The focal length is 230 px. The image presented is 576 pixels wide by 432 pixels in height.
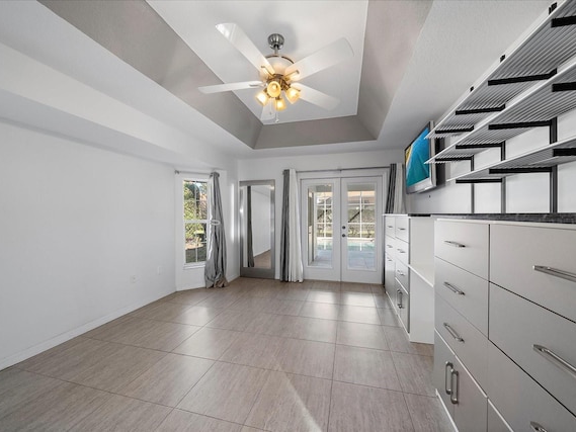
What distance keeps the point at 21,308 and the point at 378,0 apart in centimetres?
393

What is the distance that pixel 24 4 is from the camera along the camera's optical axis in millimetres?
1285

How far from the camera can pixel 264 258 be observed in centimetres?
478

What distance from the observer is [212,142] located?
3.68 metres

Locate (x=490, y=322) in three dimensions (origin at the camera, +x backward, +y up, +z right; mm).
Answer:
(-982, -478, 913)

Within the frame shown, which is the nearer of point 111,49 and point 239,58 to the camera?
point 111,49

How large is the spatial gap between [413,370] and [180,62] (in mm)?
3377

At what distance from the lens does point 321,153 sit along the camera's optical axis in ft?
14.2

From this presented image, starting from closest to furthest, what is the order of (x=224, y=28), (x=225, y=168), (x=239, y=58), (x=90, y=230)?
(x=224, y=28), (x=239, y=58), (x=90, y=230), (x=225, y=168)

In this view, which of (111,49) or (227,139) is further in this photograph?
(227,139)

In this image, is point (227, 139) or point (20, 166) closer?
point (20, 166)

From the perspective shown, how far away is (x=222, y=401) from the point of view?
5.41 ft

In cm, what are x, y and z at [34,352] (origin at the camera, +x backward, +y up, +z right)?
(-227, -132, -243)

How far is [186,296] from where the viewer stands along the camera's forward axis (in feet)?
12.4

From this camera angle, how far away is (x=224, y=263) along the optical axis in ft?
14.1

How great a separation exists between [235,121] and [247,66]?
3.38 ft

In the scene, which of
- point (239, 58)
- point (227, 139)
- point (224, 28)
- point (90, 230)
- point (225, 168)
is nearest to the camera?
point (224, 28)

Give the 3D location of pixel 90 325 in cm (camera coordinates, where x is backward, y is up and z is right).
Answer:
(-275, -129, -232)

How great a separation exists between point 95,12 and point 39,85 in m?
0.78

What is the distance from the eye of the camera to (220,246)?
4.26m

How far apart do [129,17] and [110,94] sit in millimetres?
896

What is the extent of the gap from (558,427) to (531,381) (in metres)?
0.13

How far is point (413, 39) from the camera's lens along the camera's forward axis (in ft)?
4.78
